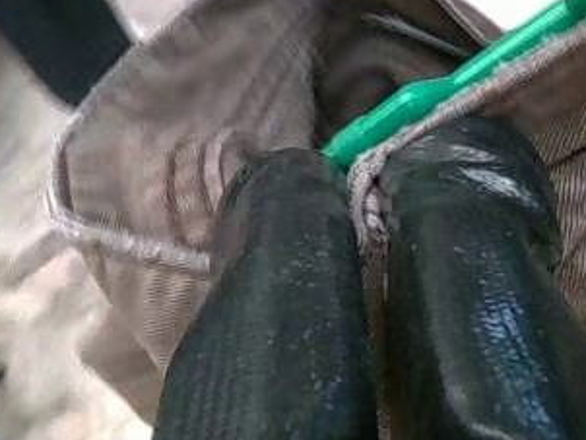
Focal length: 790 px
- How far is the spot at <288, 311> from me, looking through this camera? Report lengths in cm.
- 6.2 cm.
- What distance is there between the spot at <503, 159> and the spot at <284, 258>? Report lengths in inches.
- 1.2 in.
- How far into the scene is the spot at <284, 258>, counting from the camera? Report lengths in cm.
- 6.7 cm.
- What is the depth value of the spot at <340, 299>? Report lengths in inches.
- 2.5 in.
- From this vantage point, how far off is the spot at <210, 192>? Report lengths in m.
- 0.122 m.
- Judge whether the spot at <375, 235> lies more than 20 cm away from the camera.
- Nope.
